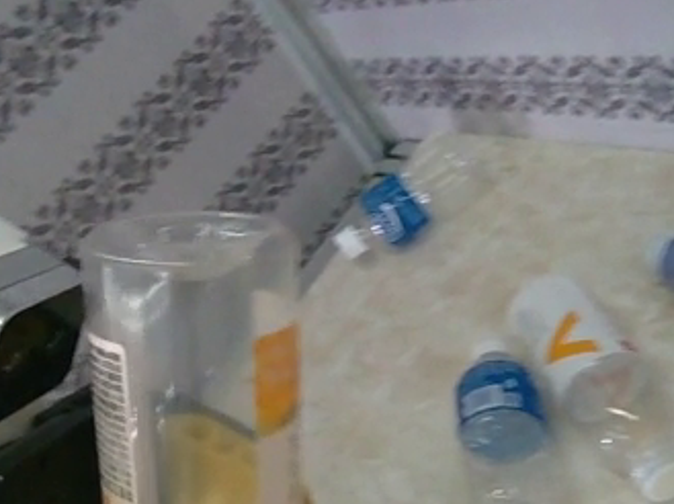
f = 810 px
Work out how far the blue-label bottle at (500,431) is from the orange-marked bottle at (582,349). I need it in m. 0.083 meters
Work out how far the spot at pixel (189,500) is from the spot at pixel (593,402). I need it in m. 0.377 meters
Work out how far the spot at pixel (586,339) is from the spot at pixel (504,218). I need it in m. 0.247 meters
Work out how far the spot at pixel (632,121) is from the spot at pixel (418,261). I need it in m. 0.236 meters
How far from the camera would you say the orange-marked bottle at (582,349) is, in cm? 54.0 centimeters
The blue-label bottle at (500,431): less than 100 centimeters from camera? Yes
